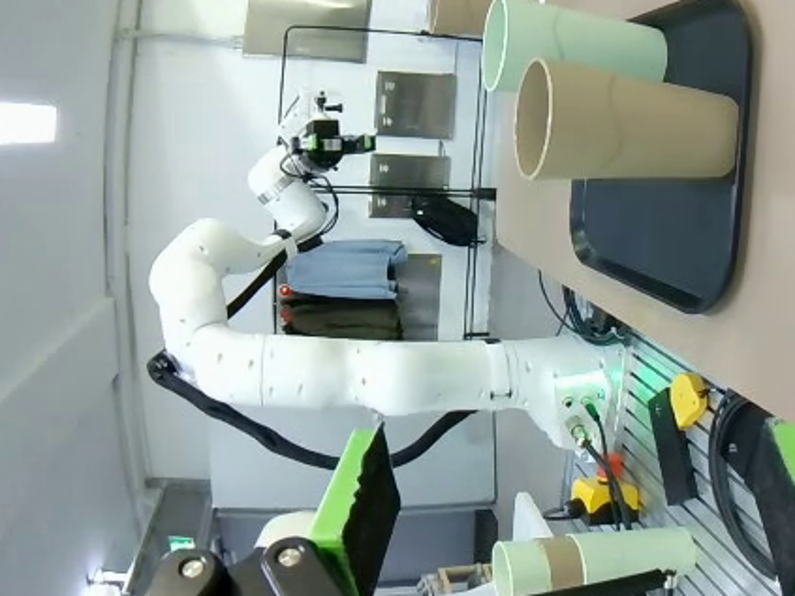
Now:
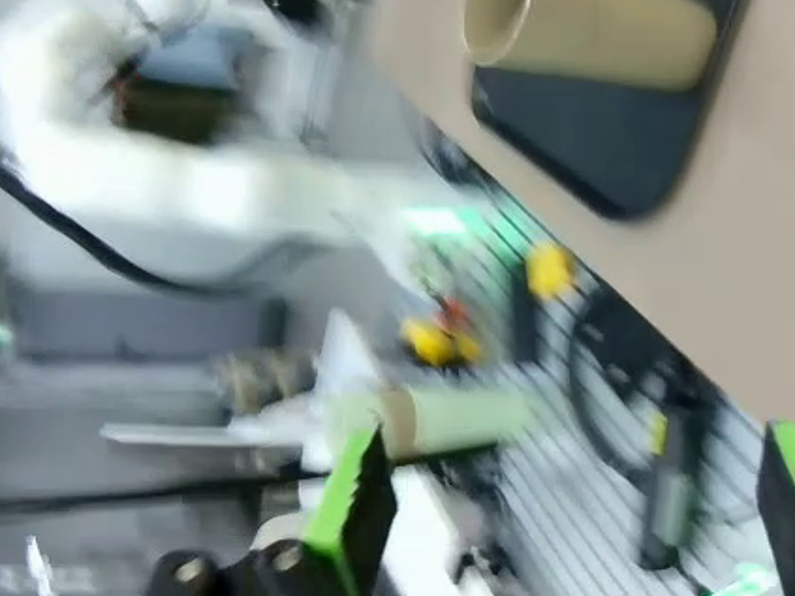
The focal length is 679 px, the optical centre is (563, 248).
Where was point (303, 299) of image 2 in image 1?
[499, 499]
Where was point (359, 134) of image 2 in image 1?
[522, 326]
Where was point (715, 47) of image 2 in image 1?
[740, 128]
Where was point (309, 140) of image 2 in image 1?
[470, 337]
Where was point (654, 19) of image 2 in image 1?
[677, 114]
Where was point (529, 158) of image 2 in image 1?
[624, 281]
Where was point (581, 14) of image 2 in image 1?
[602, 121]
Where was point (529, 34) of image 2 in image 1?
[560, 147]
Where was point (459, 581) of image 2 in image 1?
out of view
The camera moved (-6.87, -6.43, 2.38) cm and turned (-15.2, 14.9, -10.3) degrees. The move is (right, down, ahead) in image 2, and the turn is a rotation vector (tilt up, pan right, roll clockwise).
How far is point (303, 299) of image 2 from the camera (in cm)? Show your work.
In image 1: (499, 499)
Lens distortion: too large to triangulate
Estimated depth ≈ 426.3 cm
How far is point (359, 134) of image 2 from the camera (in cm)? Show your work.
In image 1: (522, 326)
Lens distortion: too large to triangulate
Estimated depth ≈ 344.0 cm
